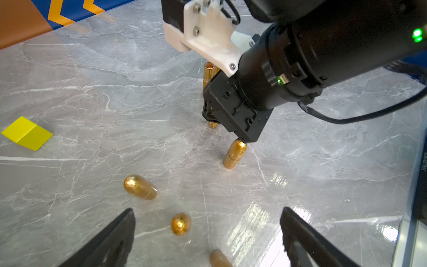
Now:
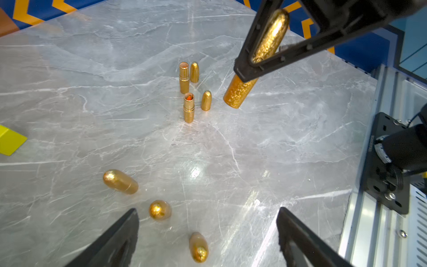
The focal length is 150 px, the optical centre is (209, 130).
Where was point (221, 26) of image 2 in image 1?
[246, 26]
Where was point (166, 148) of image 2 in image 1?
[187, 152]
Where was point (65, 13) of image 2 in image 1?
[93, 14]
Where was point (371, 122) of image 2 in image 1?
[424, 137]
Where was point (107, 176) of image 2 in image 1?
[128, 182]
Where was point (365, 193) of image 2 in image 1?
[419, 223]
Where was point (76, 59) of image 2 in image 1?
[102, 58]
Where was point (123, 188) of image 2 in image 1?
[143, 195]
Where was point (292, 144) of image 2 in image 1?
[327, 157]
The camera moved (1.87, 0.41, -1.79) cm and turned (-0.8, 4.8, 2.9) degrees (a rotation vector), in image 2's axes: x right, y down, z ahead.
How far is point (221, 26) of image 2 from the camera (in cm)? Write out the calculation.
Same point in image 1: (246, 26)
Lens distortion: small, but non-square pixels can throw off triangulation
Estimated depth ≈ 42.6 cm
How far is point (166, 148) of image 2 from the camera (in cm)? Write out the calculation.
Same point in image 1: (187, 152)
Lens distortion: small
With the camera's turn undone = (187, 152) rotated by (0.8, -4.8, -2.9) degrees = (175, 152)
Shift in x = 175 - 166 = 9 px, too small to triangulate
Estimated depth ≈ 24.8 cm
